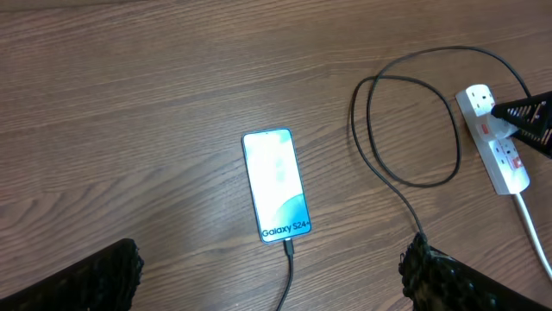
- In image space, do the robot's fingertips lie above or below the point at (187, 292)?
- Above.
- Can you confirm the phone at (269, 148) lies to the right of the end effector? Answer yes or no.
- No.
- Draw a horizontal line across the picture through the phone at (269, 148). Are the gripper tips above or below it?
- Below.
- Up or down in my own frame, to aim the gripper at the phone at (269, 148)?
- Down.
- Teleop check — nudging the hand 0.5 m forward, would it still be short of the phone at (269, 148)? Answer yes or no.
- No.
